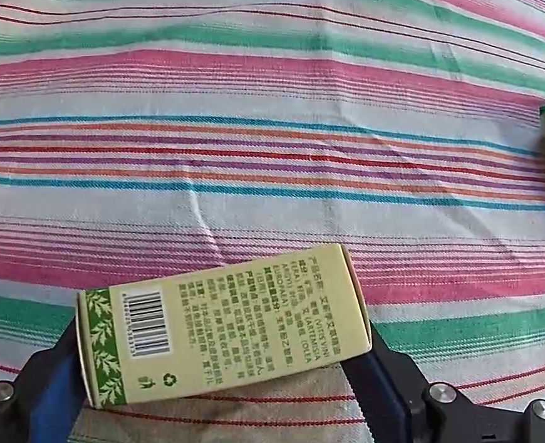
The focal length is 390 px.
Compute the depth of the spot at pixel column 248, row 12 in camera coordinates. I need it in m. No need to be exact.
0.17 metres
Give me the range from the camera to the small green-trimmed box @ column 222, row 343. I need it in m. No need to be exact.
0.09 metres
